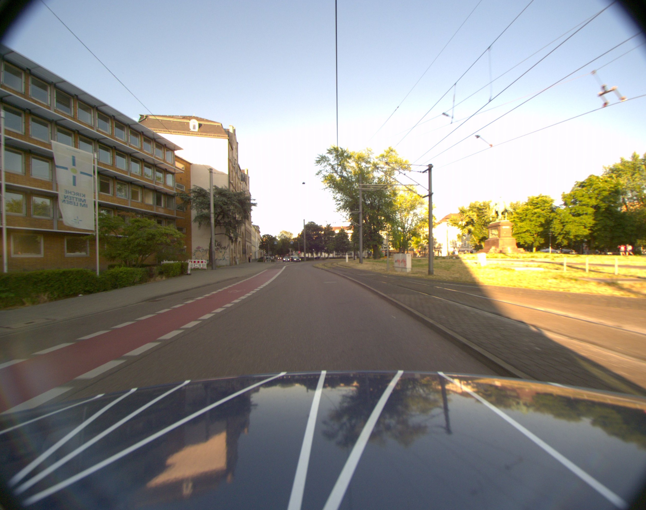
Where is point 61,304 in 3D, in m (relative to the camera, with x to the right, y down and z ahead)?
(-9.60, 1.73, 8.29)

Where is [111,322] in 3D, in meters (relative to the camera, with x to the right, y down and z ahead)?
(-6.16, 1.87, 6.58)

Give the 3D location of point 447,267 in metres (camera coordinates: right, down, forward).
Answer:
(10.50, 0.83, 19.35)

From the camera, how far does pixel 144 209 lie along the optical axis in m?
26.5

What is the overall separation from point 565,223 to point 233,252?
205 ft

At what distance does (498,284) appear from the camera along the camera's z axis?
1059cm

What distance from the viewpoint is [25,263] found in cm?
1714

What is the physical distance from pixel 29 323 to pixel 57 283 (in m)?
2.60

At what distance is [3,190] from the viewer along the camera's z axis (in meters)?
8.55

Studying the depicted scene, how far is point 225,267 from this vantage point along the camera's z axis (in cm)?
3034

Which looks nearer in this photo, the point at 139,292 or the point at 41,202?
the point at 139,292

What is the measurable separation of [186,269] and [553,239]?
7072 centimetres

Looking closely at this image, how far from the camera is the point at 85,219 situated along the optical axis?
11654mm

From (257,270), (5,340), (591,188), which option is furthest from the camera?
(591,188)

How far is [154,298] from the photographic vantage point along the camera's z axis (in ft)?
31.7

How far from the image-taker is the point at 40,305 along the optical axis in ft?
26.0

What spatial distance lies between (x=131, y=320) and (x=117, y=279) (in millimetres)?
5798

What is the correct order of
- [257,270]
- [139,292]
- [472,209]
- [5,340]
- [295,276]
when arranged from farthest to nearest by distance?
1. [472,209]
2. [257,270]
3. [295,276]
4. [139,292]
5. [5,340]

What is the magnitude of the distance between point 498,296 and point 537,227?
6213 cm

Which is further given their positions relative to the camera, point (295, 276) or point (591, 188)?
point (591, 188)

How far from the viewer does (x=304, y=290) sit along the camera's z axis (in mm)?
10798

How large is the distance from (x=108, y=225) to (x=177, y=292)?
754 cm

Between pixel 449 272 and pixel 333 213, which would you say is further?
pixel 333 213
